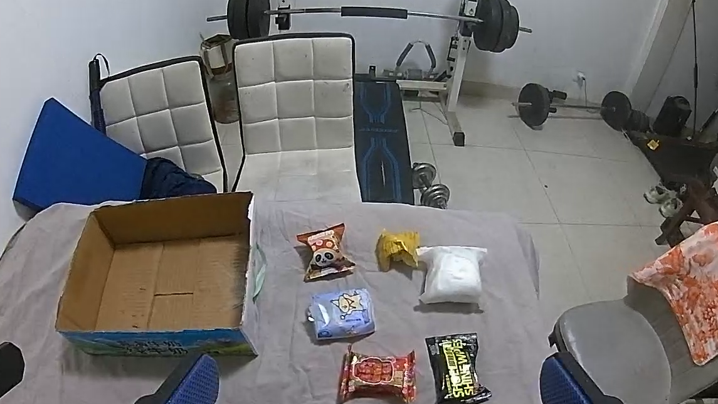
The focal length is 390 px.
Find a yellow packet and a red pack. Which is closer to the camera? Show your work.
Yellow packet: pixel (397, 247), depth ≈ 66.5 cm
Red pack: pixel (378, 374), depth ≈ 53.2 cm
Compare the depths: 53.2 < 66.5
Answer: red pack
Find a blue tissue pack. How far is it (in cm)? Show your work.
Pixel: (342, 313)
Opposite edges: (307, 319), (373, 310)
Apparent span = √((373 - 307)² + (319 - 310)²) = 67 px
Physical span ≈ 10.3 cm
Depth = focal length × physical span / apparent span = 390 × 10.3 / 67 = 60.0 cm
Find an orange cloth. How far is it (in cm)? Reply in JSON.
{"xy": [707, 293], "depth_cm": 78.7}
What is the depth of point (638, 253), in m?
1.74
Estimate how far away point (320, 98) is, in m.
1.19
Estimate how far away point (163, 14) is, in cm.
126.2
